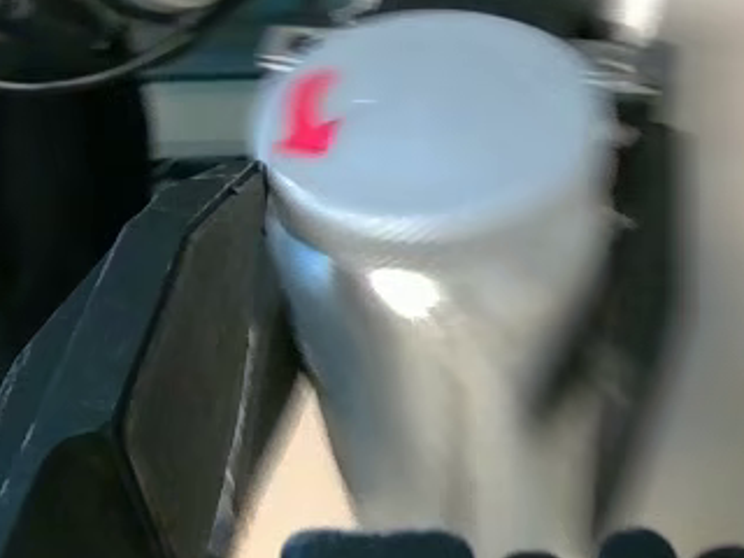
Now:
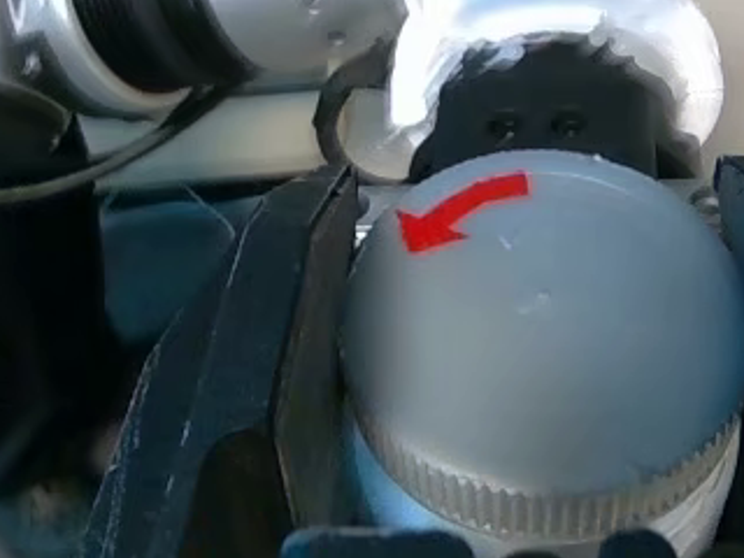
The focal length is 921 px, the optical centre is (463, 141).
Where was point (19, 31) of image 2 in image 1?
out of view
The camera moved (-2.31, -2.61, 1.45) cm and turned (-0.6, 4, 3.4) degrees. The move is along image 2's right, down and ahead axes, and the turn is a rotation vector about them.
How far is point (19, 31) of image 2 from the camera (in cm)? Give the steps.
Match in image 1: out of view, so can't triangulate
Depth ≈ 26.6 cm
